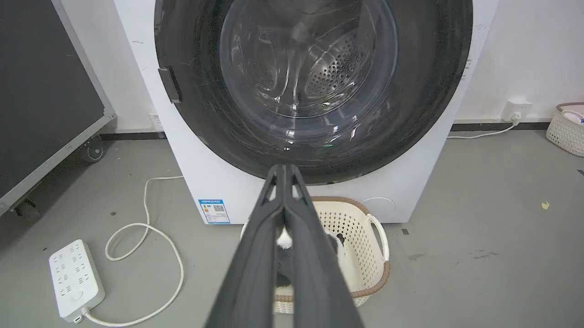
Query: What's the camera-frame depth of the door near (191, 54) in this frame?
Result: 36.3 cm
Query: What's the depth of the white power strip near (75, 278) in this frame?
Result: 56.1 cm
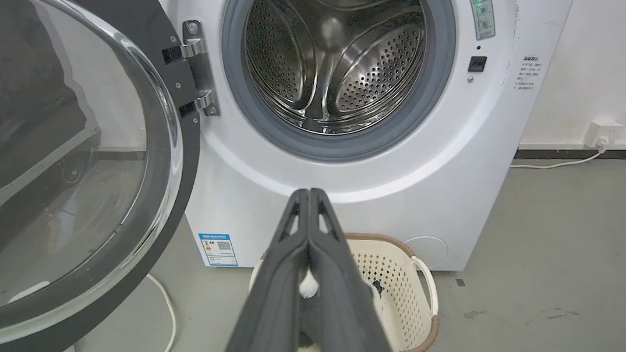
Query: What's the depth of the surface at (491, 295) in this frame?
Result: 61.9 cm
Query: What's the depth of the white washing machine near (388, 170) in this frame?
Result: 51.3 cm
